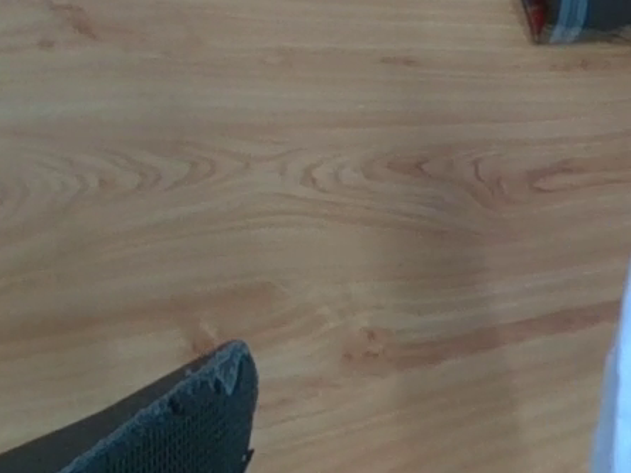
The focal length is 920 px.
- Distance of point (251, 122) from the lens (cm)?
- 52.5 centimeters
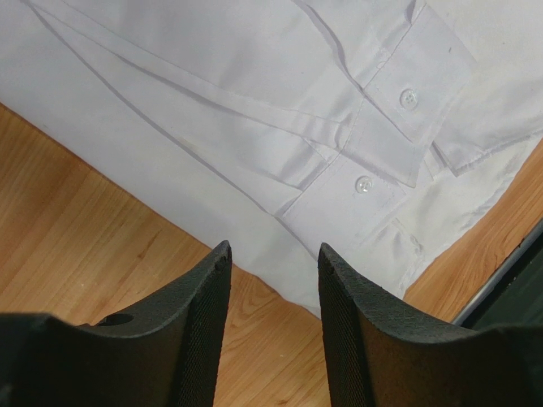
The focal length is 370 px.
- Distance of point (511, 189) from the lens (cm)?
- 29.3 centimeters
